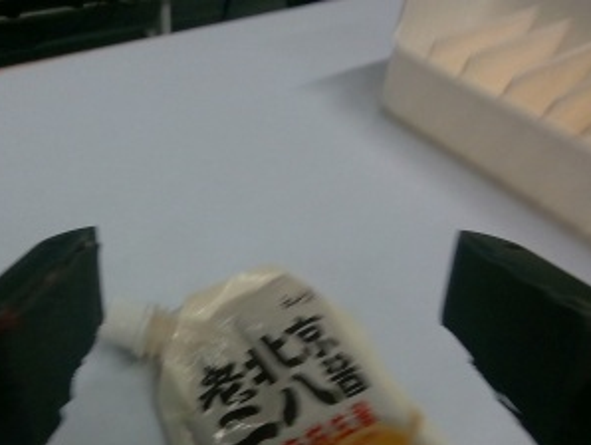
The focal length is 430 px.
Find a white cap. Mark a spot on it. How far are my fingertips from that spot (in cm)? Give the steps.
Where the fingertips would meet: at (270, 267), depth ≈ 11.4 cm
White cap: at (121, 330), depth ≈ 16.3 cm
Ahead = object depth - fingertip depth = 16.3 - 11.4 = 4.9 cm
Right of the fingertips ≈ -5.2 cm
Down from the fingertips ≈ 2.7 cm
Straight-line distance = sqrt(ahead^2 + right^2 + down^2) = sqrt(4.9^2 + (-5.2)^2 + 2.7^2) = 7.6 cm
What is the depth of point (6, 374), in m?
0.062
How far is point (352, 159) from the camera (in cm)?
27.8
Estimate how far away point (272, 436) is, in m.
0.138
